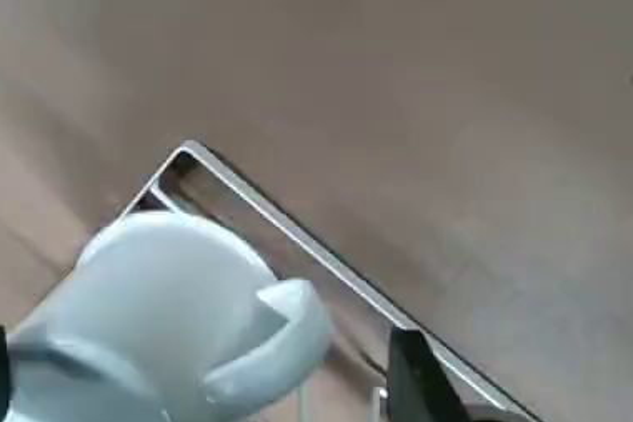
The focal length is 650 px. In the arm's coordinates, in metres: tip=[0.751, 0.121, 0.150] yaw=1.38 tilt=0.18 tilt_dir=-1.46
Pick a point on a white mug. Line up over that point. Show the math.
White mug: pixel (142, 347)
Spot straight below the gripper: (201, 339)
Error right in the picture ~ -0.011 m
Error up in the picture ~ 0.003 m
Picture right, in the arm's axes = (cos(yaw), sin(yaw)) = (cos(1.38), sin(1.38)) = (0.190, 0.982)
Picture up, in the arm's axes = (-sin(yaw), cos(yaw)) = (-0.982, 0.190)
Move = error right * picture right + error up * picture up = -0.011 * (0.190, 0.982) + 0.003 * (-0.982, 0.190) = (-0.005, -0.010) m
New position = tip + move = (0.751, 0.121) + (-0.005, -0.010) = (0.746, 0.111) m
Distance to move = sqrt((-0.005)**2 + (-0.010)**2) = 0.011 m
Already lined up (within 0.02 m)? 0.011 < 0.02, so yes
